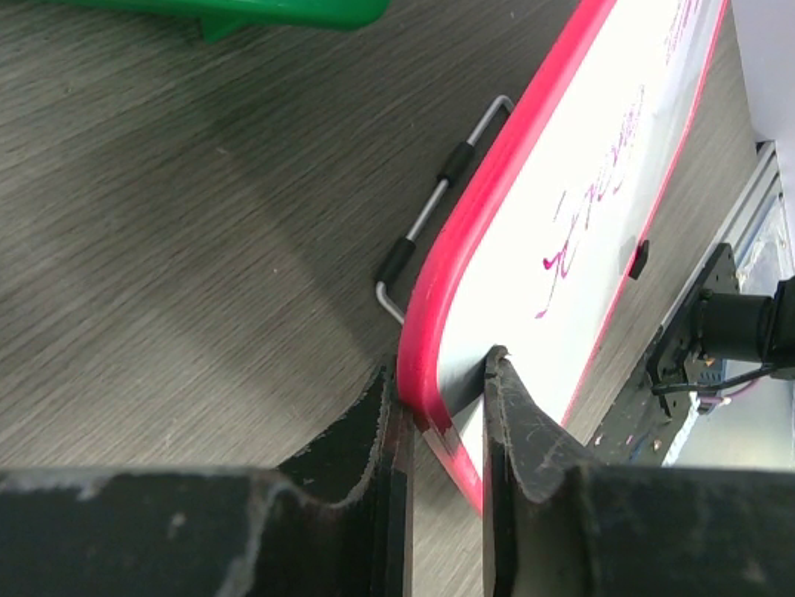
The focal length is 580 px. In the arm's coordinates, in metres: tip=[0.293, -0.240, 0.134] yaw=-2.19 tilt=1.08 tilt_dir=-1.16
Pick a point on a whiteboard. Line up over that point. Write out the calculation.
Whiteboard: pixel (524, 271)
Spot straight below the gripper: (239, 337)
Offset right in the picture ≈ 0.013 m
Offset up in the picture ≈ 0.025 m
Picture right, in the arm's axes = (cos(yaw), sin(yaw)) = (cos(-2.19), sin(-2.19)) = (-0.580, -0.814)
Picture up, in the arm's axes = (-sin(yaw), cos(yaw)) = (0.814, -0.580)
Move = offset right × picture right + offset up × picture up = 0.013 × (-0.580, -0.814) + 0.025 × (0.814, -0.580) = (0.013, -0.025) m
New position = tip + move = (0.293, -0.240) + (0.013, -0.025) = (0.306, -0.265) m
Distance to move = √(0.013² + (-0.025)²) = 0.028 m
Lined up before moving (within 0.02 m)? 0.028 ≥ 0.02, so no
